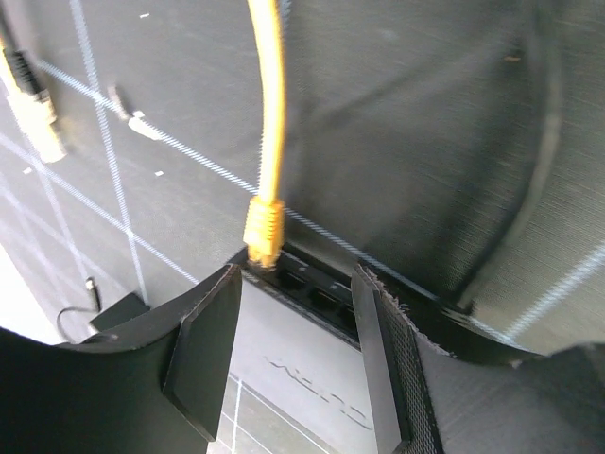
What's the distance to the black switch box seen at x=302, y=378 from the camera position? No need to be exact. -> Roughly 0.18 m.
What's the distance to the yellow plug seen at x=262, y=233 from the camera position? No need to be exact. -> Roughly 0.14 m.
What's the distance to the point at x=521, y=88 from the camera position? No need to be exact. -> Roughly 0.09 m.
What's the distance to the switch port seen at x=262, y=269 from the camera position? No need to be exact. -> Roughly 0.16 m.
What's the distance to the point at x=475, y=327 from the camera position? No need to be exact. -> Roughly 0.13 m.
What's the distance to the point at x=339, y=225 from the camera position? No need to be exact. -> Roughly 0.14 m.
